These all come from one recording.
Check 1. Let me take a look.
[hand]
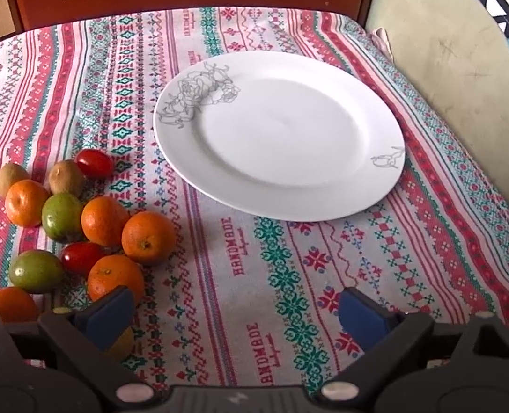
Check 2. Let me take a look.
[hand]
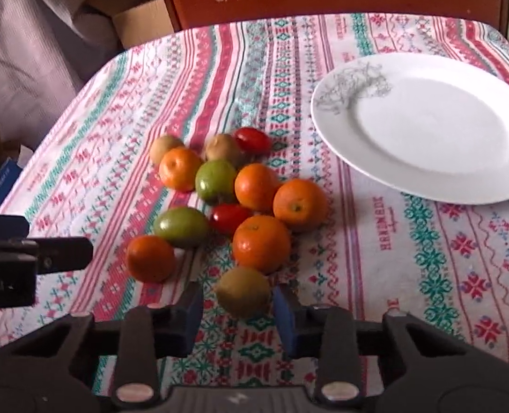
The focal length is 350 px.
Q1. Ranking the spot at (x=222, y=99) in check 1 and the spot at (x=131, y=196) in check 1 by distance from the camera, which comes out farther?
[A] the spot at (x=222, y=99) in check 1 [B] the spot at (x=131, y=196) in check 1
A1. A

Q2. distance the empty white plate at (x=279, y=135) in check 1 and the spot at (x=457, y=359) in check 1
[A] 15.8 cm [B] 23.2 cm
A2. B

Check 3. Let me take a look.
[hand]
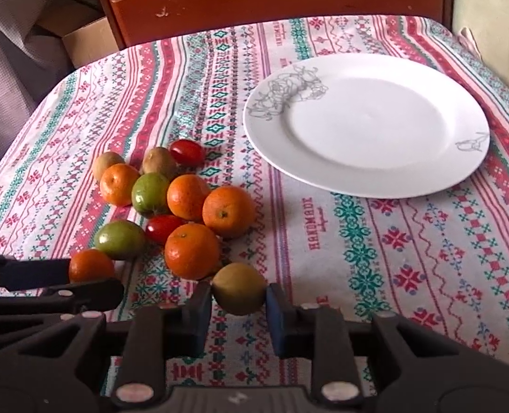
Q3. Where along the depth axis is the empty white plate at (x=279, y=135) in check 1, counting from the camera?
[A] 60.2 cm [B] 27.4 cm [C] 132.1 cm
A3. B

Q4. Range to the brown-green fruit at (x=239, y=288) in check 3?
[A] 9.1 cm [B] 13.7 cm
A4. B

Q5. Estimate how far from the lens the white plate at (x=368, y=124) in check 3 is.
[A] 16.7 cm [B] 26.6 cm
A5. B

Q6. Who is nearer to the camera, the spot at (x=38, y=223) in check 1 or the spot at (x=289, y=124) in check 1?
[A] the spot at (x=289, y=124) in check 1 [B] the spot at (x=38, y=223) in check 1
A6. B

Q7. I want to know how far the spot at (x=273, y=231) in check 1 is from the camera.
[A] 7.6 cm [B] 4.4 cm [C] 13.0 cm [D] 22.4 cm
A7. D

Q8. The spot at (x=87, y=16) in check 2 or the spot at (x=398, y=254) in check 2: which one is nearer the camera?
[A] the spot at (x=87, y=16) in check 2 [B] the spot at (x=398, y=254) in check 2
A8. B

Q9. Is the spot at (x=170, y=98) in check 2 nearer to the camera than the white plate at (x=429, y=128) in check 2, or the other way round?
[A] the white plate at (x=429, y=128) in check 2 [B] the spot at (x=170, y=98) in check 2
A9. A

